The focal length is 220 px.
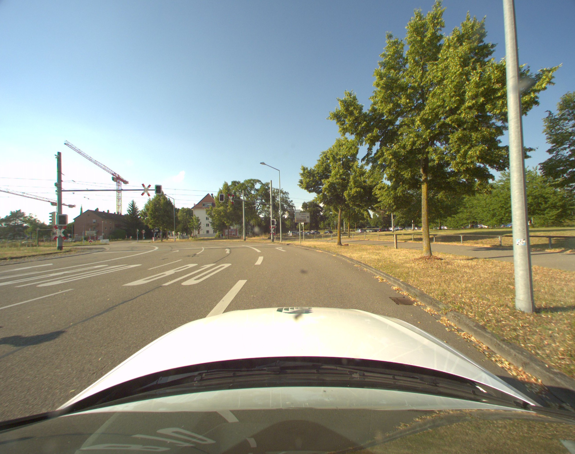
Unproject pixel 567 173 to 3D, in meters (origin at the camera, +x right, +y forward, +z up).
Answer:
(12.45, 9.71, 2.33)

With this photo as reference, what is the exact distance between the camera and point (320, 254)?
44.4 feet

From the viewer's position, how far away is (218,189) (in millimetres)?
42267

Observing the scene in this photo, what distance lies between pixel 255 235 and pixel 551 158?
4815 centimetres

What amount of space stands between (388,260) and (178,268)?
907 cm

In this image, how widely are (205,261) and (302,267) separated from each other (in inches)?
220

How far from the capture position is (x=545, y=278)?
545 centimetres

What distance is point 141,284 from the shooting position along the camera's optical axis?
6504 mm

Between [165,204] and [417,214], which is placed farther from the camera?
[165,204]

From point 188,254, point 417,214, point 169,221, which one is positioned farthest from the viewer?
point 169,221

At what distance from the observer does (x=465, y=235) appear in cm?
1931

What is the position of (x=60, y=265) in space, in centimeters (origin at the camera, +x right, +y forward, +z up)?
(-1193, 1113, -202)

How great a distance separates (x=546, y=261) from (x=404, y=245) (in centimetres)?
907

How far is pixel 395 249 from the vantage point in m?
13.3

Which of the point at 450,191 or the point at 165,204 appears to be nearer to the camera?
the point at 450,191

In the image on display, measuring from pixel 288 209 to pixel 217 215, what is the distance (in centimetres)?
2241

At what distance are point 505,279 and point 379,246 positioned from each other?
10.9 m

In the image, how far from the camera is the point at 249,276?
23.5 feet

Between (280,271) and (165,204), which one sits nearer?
(280,271)

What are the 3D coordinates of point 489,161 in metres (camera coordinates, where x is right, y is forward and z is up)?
(5.96, 6.48, 1.90)

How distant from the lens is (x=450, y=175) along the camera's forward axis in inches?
343

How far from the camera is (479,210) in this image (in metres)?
39.4

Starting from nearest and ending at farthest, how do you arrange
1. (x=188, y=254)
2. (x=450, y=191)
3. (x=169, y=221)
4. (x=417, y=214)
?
1. (x=450, y=191)
2. (x=188, y=254)
3. (x=417, y=214)
4. (x=169, y=221)
